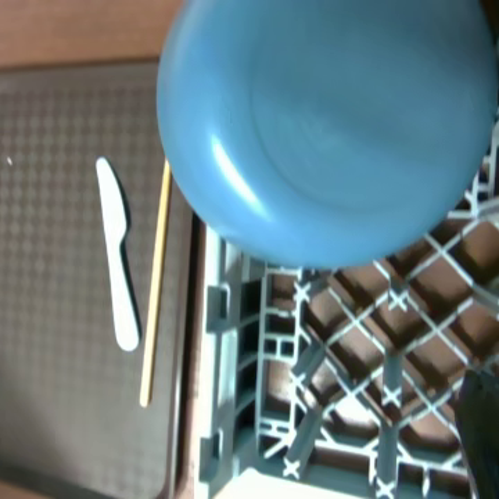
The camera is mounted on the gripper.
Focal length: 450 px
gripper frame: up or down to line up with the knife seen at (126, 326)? down
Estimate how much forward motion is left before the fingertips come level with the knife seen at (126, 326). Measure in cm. 26.4 centimeters
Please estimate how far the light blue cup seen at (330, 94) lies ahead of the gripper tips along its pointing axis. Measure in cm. 16.1 centimeters
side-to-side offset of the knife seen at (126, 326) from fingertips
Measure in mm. left 93 millimeters
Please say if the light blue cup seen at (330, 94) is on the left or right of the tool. right
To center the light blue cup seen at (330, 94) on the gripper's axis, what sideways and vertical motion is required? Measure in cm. right 4.9 centimeters; up 4.8 centimeters
